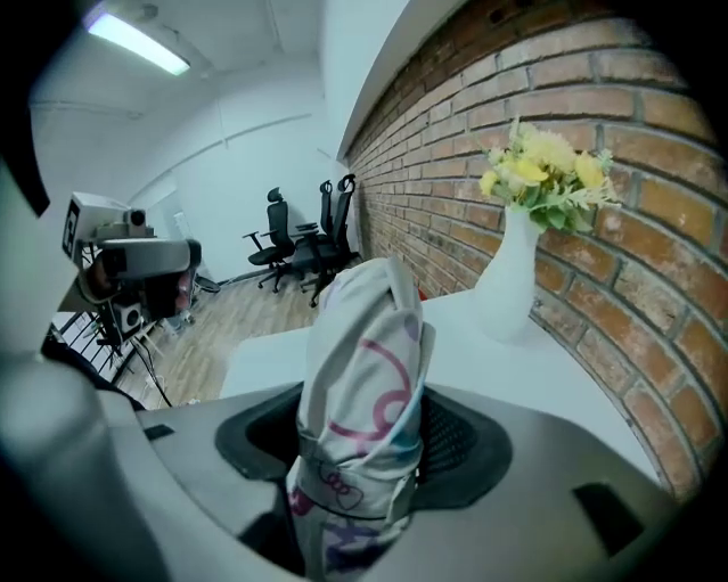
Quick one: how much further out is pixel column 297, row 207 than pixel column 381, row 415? Roughly 2079 millimetres.
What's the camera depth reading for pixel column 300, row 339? 305 millimetres from the camera.
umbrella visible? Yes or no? yes
